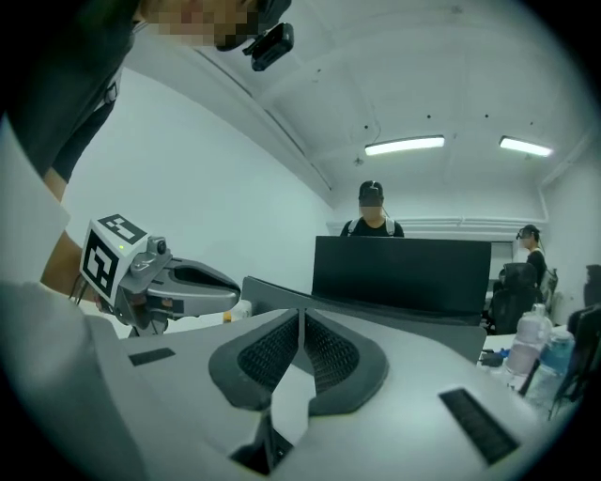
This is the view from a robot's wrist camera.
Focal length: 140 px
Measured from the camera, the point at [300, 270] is 7.4 ft away.
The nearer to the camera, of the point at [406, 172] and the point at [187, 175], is the point at [187, 175].
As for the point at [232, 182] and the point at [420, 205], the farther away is the point at [420, 205].
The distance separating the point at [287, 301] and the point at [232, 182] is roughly 4.8 ft.
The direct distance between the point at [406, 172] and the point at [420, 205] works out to 2.7 ft.
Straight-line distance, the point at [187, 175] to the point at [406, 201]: 12.0 ft.
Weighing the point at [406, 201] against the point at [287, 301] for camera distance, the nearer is the point at [287, 301].
